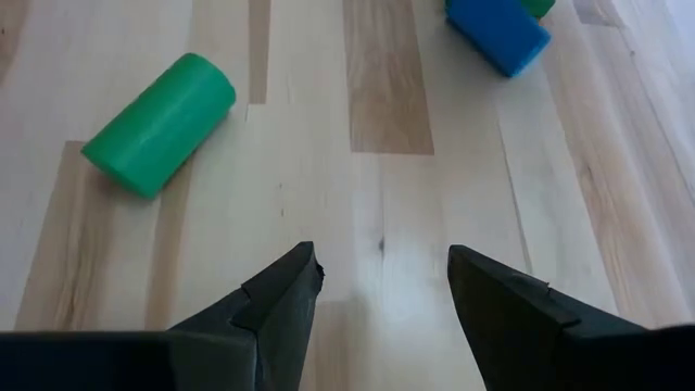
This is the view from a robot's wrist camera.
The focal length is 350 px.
**Question:** Need the camera-distance difference: the point at (x=603, y=64) minus the point at (x=632, y=200).
**Answer:** approx. 39 millimetres

**Question:** How far does the camera sit from the point at (x=140, y=152)?
**Answer:** approx. 138 millimetres

**Question:** For the log: distance between the point at (x=603, y=64) and the point at (x=632, y=200)?
**Answer:** approx. 102 millimetres

**Question:** How far does the point at (x=217, y=213) lie from the point of view of this shot?
**Answer:** approx. 158 millimetres

**Question:** What is the depth value of the point at (x=248, y=149)?
**Answer:** approx. 173 millimetres

**Question:** Depth reading at the point at (x=1, y=284)?
**Answer:** approx. 134 millimetres

**Question:** Estimate the distance between the camera and the point at (x=618, y=310).
**Answer:** approx. 177 millimetres

